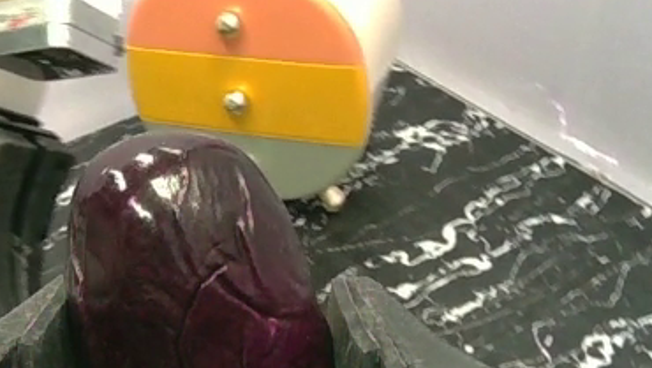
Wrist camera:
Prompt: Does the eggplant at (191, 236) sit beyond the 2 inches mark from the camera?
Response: Yes

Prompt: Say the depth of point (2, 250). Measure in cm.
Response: ~29.8 centimeters

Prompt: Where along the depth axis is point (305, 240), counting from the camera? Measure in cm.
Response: ~73.3 centimeters

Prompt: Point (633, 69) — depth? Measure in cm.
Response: ~74.6 centimeters

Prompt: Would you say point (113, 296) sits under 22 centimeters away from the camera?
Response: Yes

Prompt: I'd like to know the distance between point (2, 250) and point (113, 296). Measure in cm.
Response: ~20.3 centimeters

